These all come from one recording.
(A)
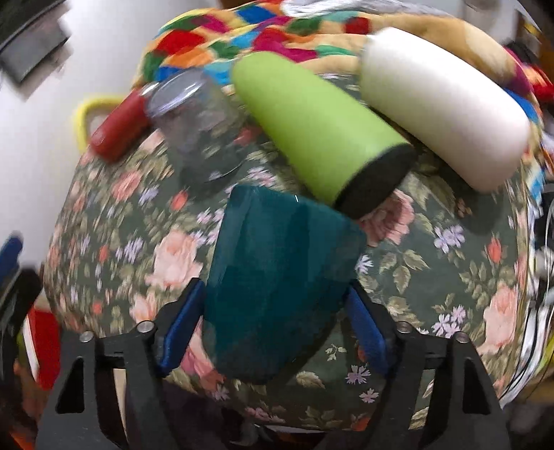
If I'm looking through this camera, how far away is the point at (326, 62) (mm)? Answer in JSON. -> {"estimate_mm": 336}
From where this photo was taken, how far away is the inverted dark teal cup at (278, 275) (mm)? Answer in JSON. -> {"estimate_mm": 81}
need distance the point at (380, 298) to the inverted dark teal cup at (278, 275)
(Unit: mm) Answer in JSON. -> {"estimate_mm": 82}
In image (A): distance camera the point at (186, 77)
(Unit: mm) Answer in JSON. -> {"estimate_mm": 129}
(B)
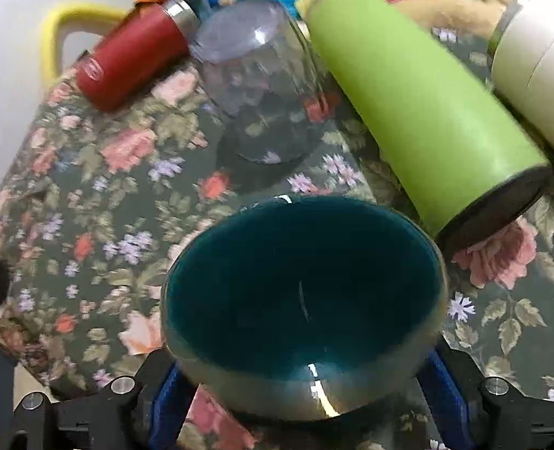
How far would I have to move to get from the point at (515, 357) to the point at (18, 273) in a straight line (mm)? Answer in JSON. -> {"estimate_mm": 392}
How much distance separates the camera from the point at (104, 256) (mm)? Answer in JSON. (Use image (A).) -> {"estimate_mm": 194}
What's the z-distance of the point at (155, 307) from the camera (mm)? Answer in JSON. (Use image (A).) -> {"estimate_mm": 157}
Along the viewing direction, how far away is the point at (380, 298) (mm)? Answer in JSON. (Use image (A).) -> {"estimate_mm": 124}
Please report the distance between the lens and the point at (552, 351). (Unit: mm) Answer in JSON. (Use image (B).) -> {"estimate_mm": 116}
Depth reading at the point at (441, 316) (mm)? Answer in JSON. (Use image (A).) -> {"estimate_mm": 108}
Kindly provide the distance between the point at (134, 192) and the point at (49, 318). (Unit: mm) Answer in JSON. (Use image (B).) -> {"estimate_mm": 127}
